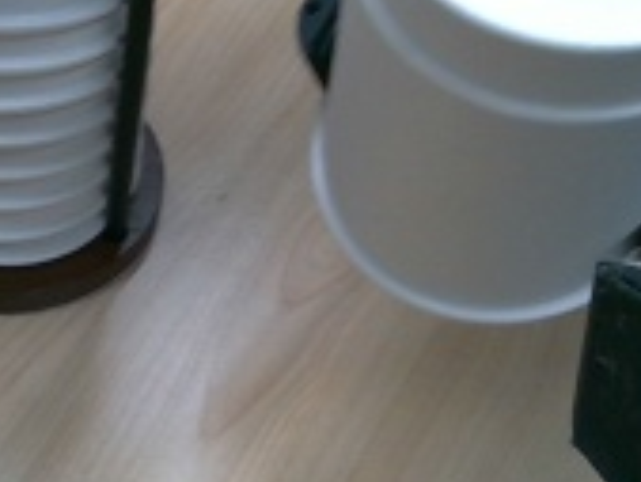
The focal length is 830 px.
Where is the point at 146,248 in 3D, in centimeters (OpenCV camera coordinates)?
(-5.9, 0.2, 27.3)

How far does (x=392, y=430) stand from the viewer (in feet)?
0.836

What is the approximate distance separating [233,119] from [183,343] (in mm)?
106

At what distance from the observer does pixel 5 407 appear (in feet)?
0.736

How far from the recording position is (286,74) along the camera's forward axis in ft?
1.144

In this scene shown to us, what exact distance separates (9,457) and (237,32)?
21.3 centimetres

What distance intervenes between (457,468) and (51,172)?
5.78 inches

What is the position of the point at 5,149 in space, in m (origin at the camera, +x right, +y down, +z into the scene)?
(-0.081, -0.024, 0.203)

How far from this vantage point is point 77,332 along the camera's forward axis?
24.6cm

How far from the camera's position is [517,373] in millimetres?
281

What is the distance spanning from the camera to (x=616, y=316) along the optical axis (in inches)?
3.58

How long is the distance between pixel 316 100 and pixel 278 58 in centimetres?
2.8

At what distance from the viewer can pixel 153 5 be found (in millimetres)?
190

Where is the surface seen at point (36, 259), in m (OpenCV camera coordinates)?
(-0.087, 0.006, 0.242)

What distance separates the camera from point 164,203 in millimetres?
288

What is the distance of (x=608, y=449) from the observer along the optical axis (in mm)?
93
